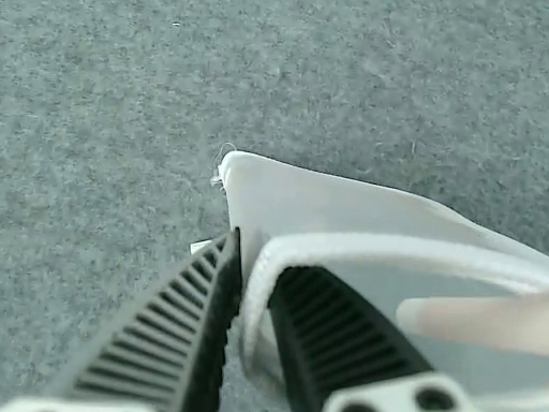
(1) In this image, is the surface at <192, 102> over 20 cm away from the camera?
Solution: yes
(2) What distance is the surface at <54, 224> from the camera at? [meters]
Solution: about 0.297 m
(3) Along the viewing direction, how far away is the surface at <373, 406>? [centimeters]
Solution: about 7.4 cm
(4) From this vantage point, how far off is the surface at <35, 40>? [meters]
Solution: about 0.338 m
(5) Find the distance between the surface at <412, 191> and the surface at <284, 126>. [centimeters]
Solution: about 10.2 cm
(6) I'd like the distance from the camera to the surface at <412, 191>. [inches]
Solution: about 13.4 in
